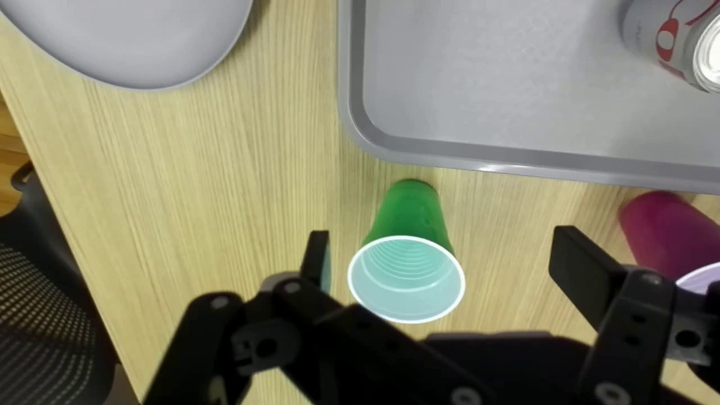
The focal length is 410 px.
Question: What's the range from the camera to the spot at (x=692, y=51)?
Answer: Roughly 227 millimetres from the viewpoint.

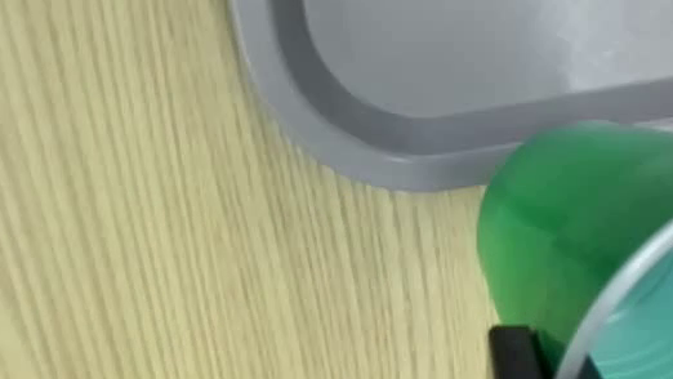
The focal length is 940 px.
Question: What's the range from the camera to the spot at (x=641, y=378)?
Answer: Roughly 234 millimetres from the viewpoint.

